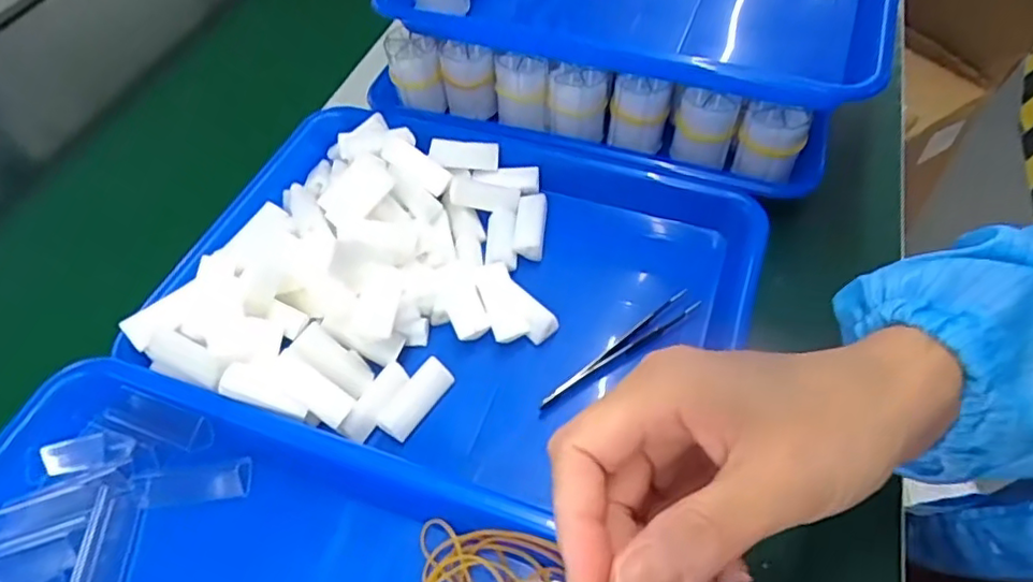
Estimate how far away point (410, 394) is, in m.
0.35
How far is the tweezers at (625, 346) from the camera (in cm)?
37.0
